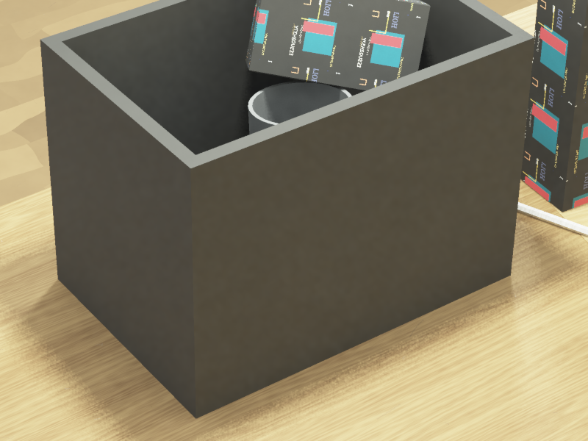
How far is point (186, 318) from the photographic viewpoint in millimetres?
1340

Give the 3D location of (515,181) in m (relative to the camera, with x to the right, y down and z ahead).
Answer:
(0.170, -0.030, 1.470)

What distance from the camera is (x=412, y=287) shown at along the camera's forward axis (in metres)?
1.460

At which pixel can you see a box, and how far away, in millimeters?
(338, 40), 1413 millimeters

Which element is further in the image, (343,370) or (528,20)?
(528,20)

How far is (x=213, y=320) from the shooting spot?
4.406ft

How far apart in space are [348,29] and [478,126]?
12.0 centimetres

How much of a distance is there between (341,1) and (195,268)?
0.242 meters

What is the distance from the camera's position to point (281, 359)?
1.408 meters

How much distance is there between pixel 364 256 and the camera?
1407 millimetres

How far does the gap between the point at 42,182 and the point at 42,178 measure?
0.037 ft

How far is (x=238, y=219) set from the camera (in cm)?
130.7

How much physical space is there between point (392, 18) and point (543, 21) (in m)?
0.177

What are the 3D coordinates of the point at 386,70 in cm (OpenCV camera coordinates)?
(6.9, -11.1, 141.9)

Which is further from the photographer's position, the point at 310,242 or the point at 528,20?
the point at 528,20

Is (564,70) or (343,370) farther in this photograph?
(564,70)

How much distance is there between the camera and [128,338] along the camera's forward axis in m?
1.438

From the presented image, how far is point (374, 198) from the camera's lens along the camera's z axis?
4.529ft
